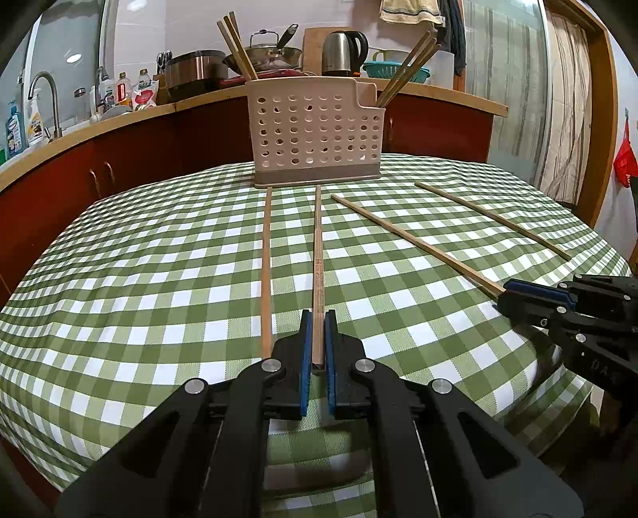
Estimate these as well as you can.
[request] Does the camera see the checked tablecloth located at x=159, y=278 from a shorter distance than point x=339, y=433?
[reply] Nope
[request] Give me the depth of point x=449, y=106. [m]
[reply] 0.55 m
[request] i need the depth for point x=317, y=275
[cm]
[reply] 16 cm
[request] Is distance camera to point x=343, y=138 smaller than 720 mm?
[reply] Yep
